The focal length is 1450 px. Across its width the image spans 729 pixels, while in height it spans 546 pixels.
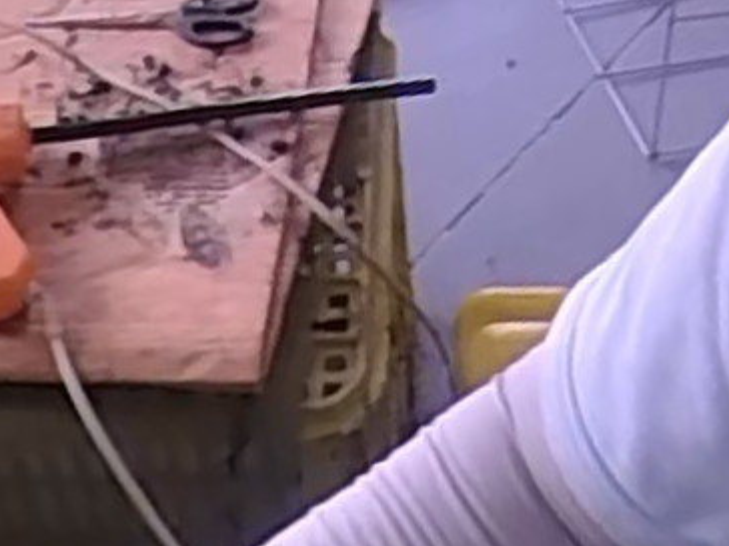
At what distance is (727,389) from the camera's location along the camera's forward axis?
35.1 centimetres

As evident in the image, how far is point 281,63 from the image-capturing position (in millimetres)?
907

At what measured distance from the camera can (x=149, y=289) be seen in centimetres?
77.2

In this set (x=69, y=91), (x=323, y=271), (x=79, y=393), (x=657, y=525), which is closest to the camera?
(x=657, y=525)

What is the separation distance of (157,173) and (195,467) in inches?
7.34

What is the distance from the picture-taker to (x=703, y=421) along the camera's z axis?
0.361 m

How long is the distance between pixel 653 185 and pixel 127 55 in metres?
0.591

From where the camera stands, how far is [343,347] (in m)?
0.780

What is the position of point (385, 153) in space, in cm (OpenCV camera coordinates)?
(1.3, -7.4, 88.4)

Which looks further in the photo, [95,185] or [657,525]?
[95,185]

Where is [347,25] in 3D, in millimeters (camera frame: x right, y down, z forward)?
(-11, -164, 953)

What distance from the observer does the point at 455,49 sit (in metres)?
1.469

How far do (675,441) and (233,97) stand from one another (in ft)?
1.830

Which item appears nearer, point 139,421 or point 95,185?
point 139,421

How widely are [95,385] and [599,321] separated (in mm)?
387

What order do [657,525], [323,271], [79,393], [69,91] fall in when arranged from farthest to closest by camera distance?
1. [69,91]
2. [323,271]
3. [79,393]
4. [657,525]

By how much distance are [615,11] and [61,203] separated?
860 millimetres

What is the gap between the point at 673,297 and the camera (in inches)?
14.22

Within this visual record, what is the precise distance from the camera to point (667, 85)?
138.0 cm

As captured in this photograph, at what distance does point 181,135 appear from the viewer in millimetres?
851

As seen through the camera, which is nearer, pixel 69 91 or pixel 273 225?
pixel 273 225

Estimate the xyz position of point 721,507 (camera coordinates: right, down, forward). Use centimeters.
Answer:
(9.3, 6.1, 37.8)

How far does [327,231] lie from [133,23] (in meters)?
0.236
